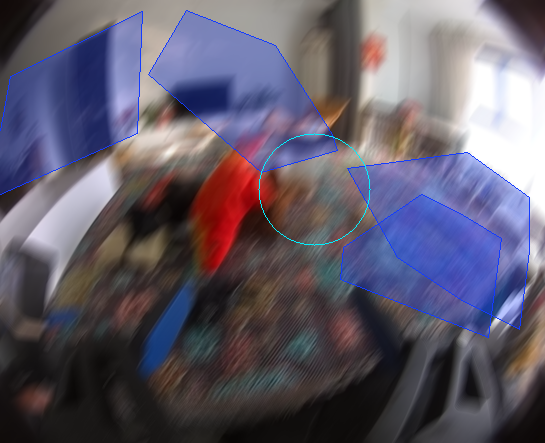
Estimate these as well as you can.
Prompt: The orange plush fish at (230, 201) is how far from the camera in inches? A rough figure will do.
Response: The orange plush fish at (230, 201) appears at a camera distance of 11 in.

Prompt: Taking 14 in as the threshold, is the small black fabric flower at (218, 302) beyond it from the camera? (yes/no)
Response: No

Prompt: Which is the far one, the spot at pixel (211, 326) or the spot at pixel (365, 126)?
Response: Of the spot at pixel (211, 326) and the spot at pixel (365, 126), the one farther from the camera is the spot at pixel (365, 126).

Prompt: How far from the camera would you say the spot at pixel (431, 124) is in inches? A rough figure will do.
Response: From the viewpoint of this photo, the spot at pixel (431, 124) is 65 in away.

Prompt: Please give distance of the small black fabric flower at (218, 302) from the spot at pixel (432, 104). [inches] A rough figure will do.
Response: The 3D distance between the small black fabric flower at (218, 302) and the spot at pixel (432, 104) comes to 148 in.

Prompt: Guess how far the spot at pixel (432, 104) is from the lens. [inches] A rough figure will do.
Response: The spot at pixel (432, 104) is at a depth of 84 in.

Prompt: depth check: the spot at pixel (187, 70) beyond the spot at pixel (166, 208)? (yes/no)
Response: Yes

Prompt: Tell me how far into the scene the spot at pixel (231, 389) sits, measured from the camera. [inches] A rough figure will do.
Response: From the lens, the spot at pixel (231, 389) is about 6 in away.

